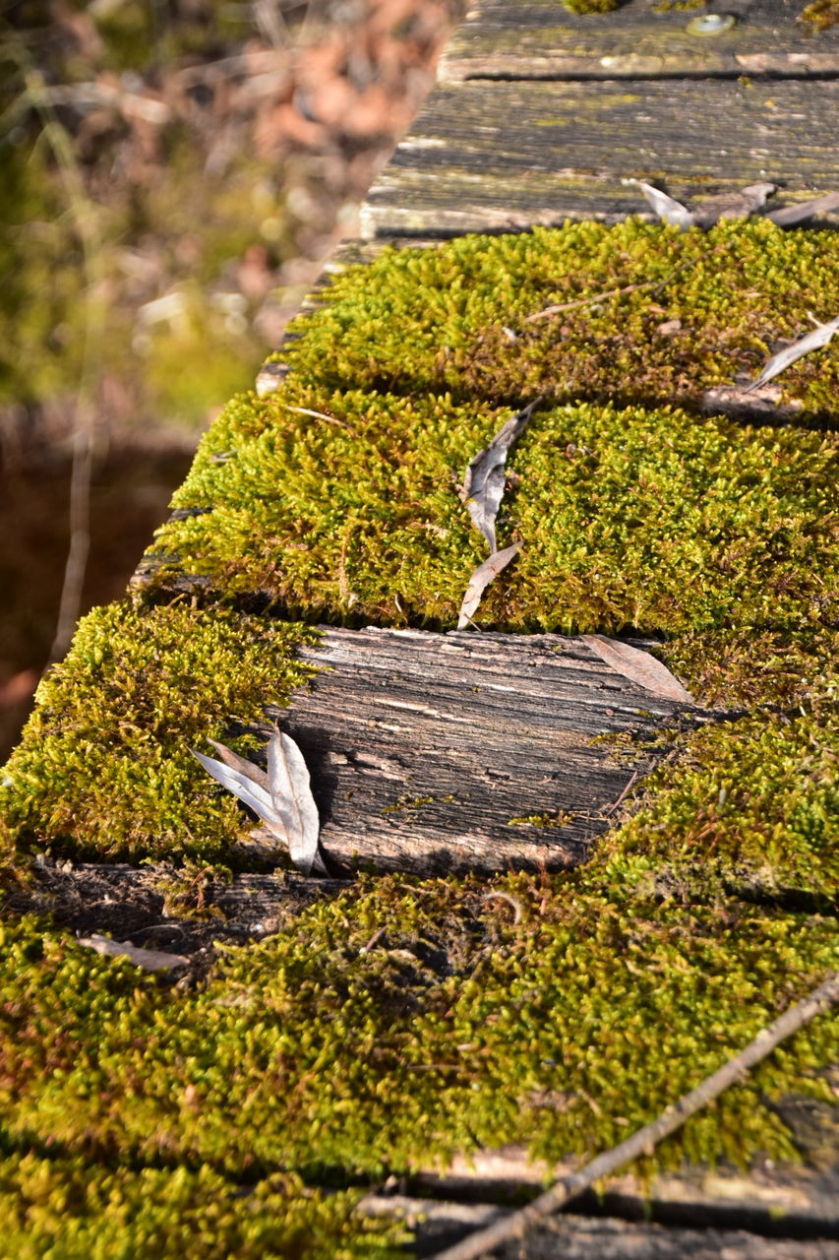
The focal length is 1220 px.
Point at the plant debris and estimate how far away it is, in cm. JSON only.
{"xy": [492, 475], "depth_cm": 64.1}
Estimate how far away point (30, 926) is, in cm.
50.7
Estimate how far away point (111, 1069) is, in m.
0.46
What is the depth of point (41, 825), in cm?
54.3
